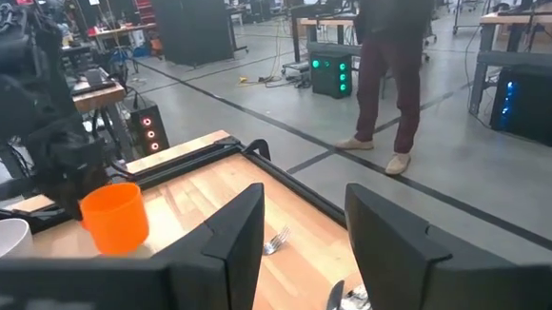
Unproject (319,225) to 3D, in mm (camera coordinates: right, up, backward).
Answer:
(82, -135, -588)

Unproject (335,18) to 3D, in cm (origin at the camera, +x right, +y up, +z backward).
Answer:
(69.0, 159.1, -352.9)

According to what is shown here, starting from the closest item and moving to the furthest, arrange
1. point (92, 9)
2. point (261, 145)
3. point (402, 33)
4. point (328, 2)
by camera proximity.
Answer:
1. point (261, 145)
2. point (402, 33)
3. point (328, 2)
4. point (92, 9)

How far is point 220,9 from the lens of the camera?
547.6 centimetres

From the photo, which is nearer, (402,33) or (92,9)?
(402,33)

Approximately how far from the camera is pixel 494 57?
104.69 inches

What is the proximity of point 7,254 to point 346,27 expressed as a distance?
378.9 centimetres

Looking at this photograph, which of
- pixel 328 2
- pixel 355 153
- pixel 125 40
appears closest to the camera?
pixel 355 153

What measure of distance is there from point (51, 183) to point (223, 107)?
3621 mm

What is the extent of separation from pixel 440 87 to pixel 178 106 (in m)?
3.44

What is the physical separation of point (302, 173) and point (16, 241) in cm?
199.4

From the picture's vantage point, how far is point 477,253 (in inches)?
2.38

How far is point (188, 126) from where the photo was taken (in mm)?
3541

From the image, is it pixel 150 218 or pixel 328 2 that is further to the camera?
pixel 328 2

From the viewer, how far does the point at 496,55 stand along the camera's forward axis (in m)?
2.65

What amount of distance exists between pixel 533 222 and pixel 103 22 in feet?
20.18

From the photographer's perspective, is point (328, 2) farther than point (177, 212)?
Yes

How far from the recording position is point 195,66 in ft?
19.46

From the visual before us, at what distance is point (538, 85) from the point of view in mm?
2375

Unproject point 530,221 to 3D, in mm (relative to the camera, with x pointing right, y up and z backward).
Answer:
(1456, -379, -1759)

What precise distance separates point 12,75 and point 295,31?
13.653ft

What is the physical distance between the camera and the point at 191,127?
3505 millimetres

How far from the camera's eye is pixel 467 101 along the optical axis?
339.0cm
